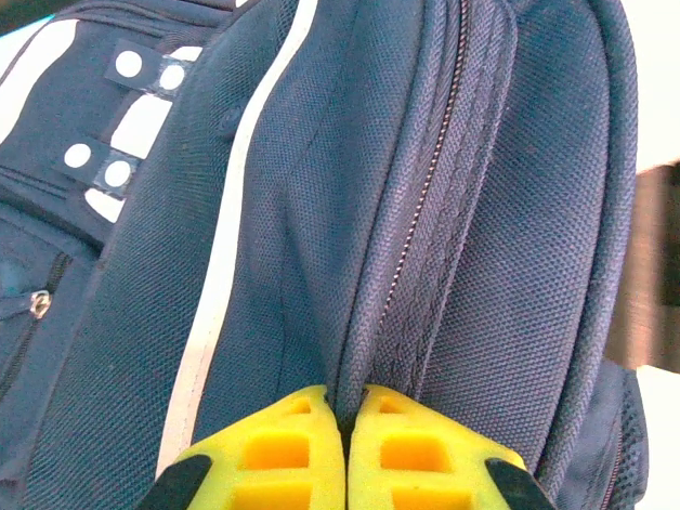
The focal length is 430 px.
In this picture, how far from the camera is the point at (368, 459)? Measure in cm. ~6.3cm
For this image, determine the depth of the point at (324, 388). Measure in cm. ~8.8cm
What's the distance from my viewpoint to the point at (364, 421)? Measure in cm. ~7.4cm
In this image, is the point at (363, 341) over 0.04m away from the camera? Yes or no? Yes
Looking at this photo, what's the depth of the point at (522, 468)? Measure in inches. ~2.4in
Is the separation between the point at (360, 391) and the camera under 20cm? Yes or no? Yes
